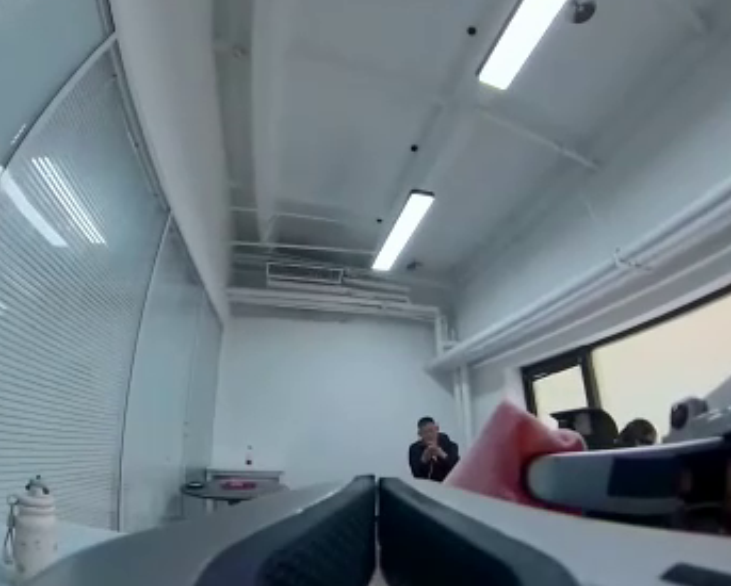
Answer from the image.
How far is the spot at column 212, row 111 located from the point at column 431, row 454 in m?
3.47
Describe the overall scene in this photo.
A wide, low view looks up into a white room with exposed pipes and long ceiling lights. Glass panels with blinds line the left side, and a person in dark clothing is near the back wall with hands held together near the face. Dark gripper fingers fill the bottom centre, with a reddish-pink item to their right.
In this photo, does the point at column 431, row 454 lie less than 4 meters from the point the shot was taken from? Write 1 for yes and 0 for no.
1
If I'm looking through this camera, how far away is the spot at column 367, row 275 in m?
4.10
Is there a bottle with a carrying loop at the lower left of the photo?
Yes, a pale bottle with a loop stands at the lower left.
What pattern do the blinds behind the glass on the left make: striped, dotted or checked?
Striped
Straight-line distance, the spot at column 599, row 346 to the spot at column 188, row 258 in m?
3.77
